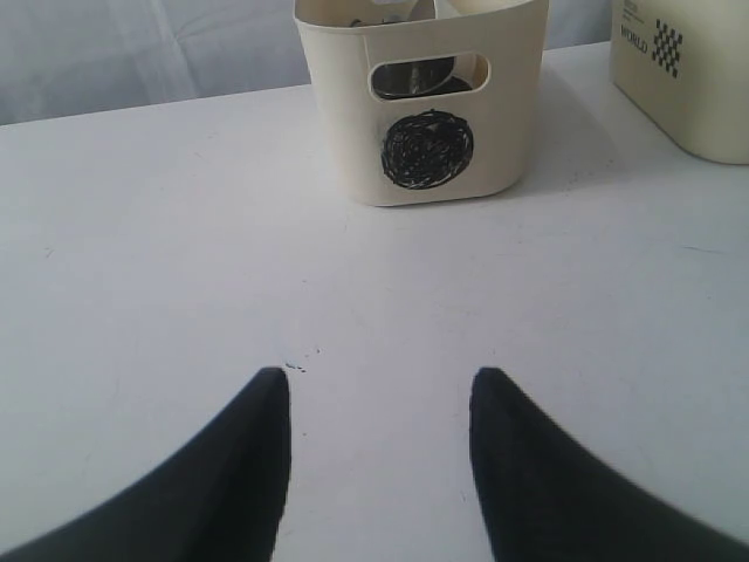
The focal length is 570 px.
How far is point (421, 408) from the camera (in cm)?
29.8
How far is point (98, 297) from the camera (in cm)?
40.2
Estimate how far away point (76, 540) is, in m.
0.062
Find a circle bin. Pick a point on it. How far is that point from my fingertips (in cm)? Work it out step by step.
Where the fingertips would meet: pixel (380, 408), depth ≈ 12.0 cm
Circle bin: pixel (442, 145), depth ≈ 40.7 cm
Forward = object depth − fingertip depth = 40.7 − 12.0 = 28.7 cm
Right of the fingertips ≈ 4.8 cm
Down from the fingertips ≈ -10.9 cm
Total distance = √(forward² + right² + down²) = √(28.7² + 4.8² + (-10.9)²) = 31.1 cm
